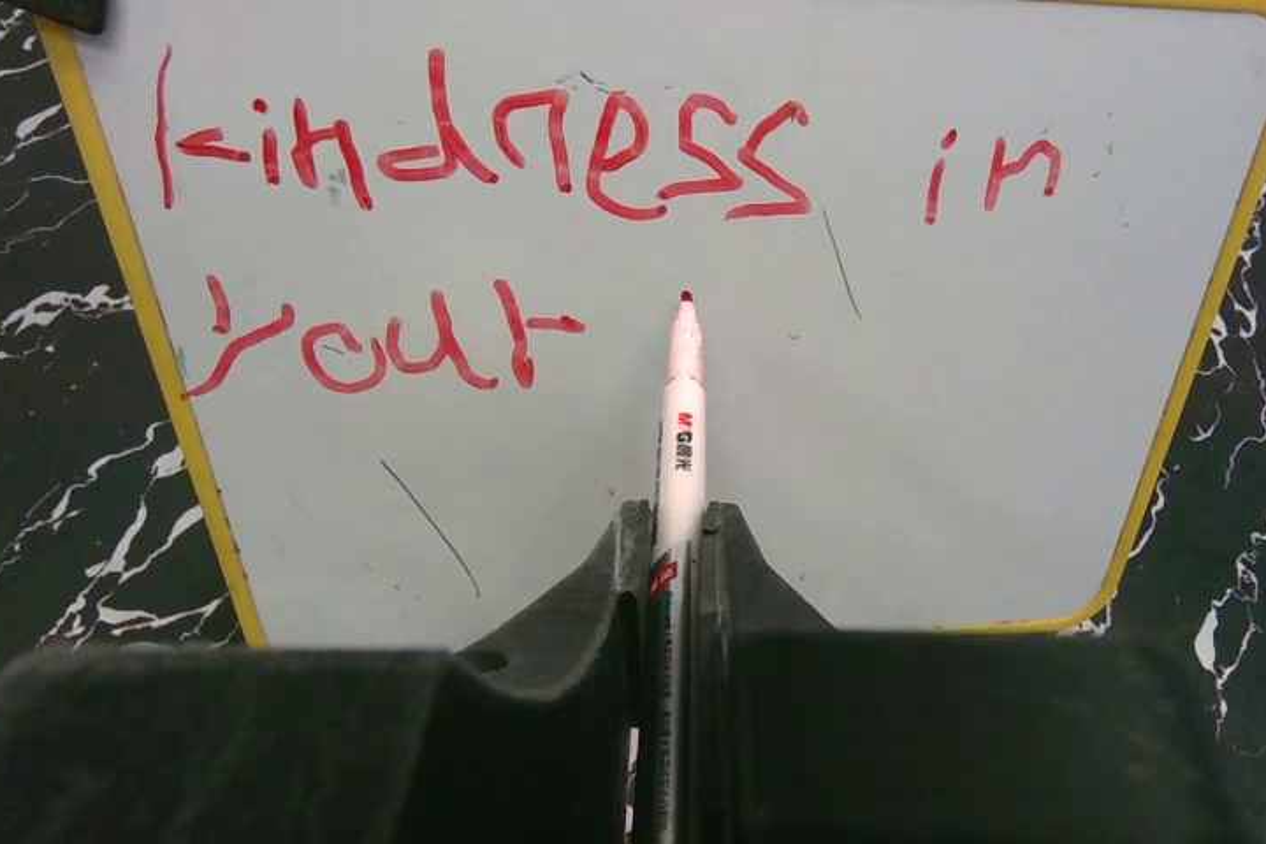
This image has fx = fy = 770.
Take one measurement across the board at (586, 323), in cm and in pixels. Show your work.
Real size ≈ 29.3 cm
Opposite edges: (141, 323), (1210, 323)
Size in the image = 1210 - 141 = 1069 px
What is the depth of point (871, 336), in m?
0.216
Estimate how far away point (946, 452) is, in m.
0.238
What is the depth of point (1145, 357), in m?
0.230
